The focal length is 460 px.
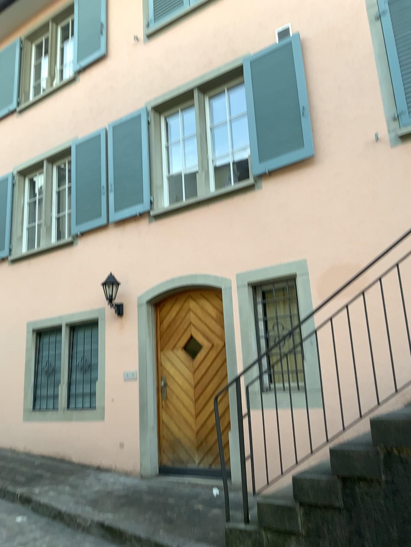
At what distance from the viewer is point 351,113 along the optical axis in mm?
4496

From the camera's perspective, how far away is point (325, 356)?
4246mm

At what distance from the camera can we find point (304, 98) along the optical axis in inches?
187

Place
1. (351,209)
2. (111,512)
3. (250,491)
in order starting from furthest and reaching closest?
(351,209)
(111,512)
(250,491)

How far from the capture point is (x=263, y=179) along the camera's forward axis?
16.1 ft

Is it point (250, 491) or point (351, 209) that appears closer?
point (250, 491)

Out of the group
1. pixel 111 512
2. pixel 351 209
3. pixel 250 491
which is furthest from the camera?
pixel 351 209

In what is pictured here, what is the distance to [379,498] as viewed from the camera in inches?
108

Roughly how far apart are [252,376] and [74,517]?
79.9 inches

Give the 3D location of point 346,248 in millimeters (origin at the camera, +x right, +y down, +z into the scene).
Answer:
(1321, -227, 4316)

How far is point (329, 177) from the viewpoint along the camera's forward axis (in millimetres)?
4523

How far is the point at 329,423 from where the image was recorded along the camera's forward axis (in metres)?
4.12

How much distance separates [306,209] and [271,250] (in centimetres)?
53

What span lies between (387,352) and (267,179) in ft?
7.01

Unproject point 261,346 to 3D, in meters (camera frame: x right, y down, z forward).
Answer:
(0.57, 0.77, 4.75)

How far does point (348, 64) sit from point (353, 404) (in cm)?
327

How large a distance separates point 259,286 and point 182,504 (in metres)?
2.23

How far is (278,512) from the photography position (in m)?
3.06

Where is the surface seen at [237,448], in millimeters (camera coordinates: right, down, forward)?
(231, 1310, 3393)

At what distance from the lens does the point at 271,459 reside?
4.31m

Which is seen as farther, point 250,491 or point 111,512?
point 111,512

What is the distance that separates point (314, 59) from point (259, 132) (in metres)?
0.91
